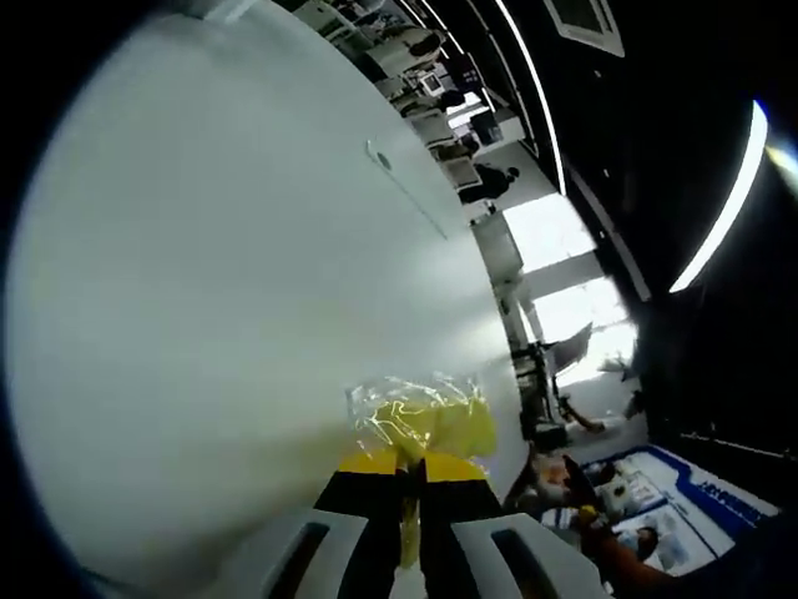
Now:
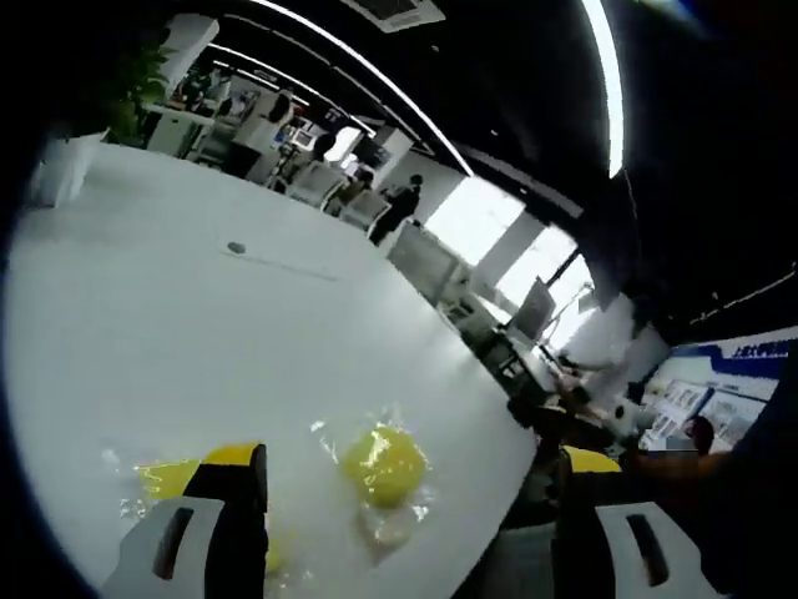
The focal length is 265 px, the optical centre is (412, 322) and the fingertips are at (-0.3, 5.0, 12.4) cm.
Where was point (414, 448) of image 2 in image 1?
[486, 421]
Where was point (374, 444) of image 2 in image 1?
[469, 408]
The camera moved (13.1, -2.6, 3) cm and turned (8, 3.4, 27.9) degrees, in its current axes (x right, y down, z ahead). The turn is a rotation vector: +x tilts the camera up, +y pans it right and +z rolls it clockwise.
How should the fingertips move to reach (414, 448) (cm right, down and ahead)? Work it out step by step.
Match in image 1: (486, 421)
Lens distortion: too large to triangulate
Depth ~ 27.3 cm
Right of the camera ~ 0.2 cm
Down from the camera ~ 14.1 cm
From the fingertips = (right, down, depth) - fingertips = (0.2, 14.1, 27.3) - (-0.3, 5.0, 12.4) = (0.5, 9.1, 14.9) cm
Between the fingers? no
